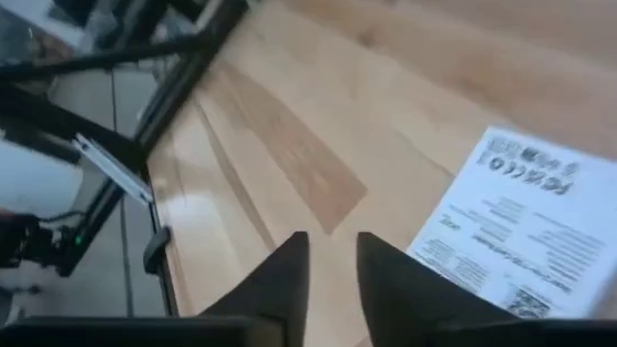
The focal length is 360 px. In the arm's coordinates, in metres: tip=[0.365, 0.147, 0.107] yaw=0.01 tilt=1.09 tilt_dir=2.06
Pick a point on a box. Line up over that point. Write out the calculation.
Box: pixel (529, 231)
Where the gripper would land: (475, 309)
Error right in the picture ~ 0.038 m
Error up in the picture ~ 0.027 m
Picture right, in the arm's axes = (cos(yaw), sin(yaw)) = (cos(0.01), sin(0.01)) = (1.000, 0.010)
Picture up, in the arm's axes = (-sin(yaw), cos(yaw)) = (-0.010, 1.000)
Move = error right * picture right + error up * picture up = 0.038 * (1.000, 0.010) + 0.027 * (-0.010, 1.000) = (0.038, 0.027) m
Target = tip + move = (0.365, 0.147) + (0.038, 0.027) = (0.403, 0.174) m
Length of the move = sqrt(0.038**2 + 0.027**2) = 0.047 m
Already lined up (within 0.02 m)? 0.047 >= 0.02, so no
